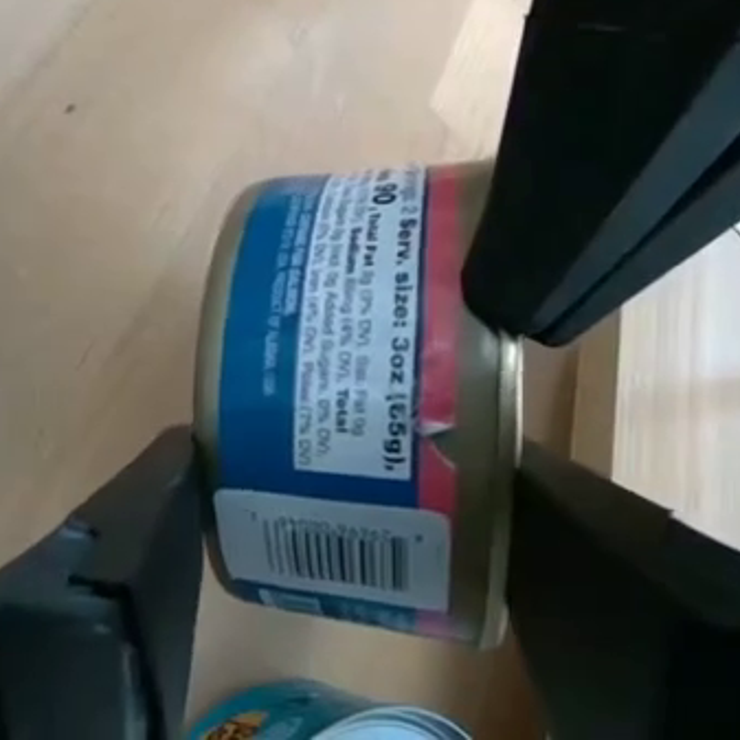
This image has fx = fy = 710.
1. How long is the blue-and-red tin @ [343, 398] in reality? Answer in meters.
0.066 m
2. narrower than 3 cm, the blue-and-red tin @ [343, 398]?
no
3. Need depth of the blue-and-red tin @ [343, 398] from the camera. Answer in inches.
3.6 in
